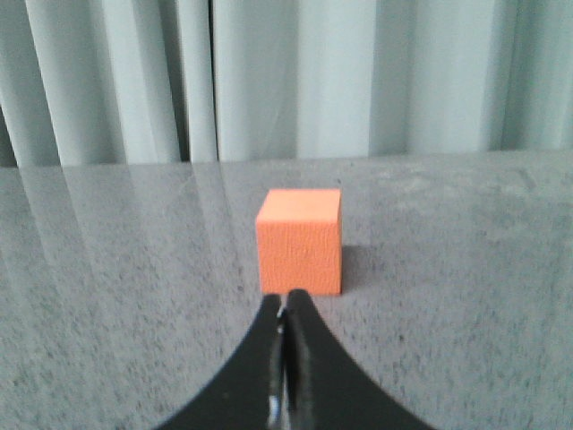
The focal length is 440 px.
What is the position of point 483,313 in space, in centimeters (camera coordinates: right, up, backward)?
(13.3, -7.2, -29.6)

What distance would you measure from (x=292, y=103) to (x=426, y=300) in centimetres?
42.0

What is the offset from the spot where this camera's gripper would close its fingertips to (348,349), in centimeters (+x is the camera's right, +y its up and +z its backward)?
(3.7, -5.7, -15.5)

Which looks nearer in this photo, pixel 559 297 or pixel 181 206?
pixel 559 297

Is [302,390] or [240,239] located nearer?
[302,390]

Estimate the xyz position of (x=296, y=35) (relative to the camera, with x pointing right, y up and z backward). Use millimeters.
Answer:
(18, 237, -622)

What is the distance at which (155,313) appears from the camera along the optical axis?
1.039 feet

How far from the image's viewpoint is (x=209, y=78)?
64.0 cm

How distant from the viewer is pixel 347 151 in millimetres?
668

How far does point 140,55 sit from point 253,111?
176mm

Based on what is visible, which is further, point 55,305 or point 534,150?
point 534,150

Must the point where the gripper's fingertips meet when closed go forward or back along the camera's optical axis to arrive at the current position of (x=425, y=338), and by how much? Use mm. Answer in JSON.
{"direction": "forward", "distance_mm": 160}

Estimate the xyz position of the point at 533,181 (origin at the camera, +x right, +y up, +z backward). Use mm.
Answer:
(293, 27, -522)

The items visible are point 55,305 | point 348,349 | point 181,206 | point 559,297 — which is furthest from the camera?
point 181,206

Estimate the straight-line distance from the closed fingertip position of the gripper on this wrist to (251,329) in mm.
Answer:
27

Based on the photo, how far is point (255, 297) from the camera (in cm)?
33.0

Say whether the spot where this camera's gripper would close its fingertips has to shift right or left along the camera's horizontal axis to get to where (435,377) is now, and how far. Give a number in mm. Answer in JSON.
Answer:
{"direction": "right", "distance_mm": 81}

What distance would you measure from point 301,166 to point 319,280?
12.95 inches

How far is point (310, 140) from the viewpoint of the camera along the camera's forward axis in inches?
26.62

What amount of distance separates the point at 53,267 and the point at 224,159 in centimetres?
33.0

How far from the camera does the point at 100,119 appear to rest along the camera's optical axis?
0.713m

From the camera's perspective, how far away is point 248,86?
2.088 ft

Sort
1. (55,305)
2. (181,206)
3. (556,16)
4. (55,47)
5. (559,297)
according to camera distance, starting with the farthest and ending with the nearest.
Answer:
(55,47), (556,16), (181,206), (55,305), (559,297)

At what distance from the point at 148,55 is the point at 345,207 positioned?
1.206 ft

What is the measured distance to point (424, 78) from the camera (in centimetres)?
62.6

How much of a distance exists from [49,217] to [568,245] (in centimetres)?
52.3

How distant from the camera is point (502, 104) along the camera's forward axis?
0.640 m
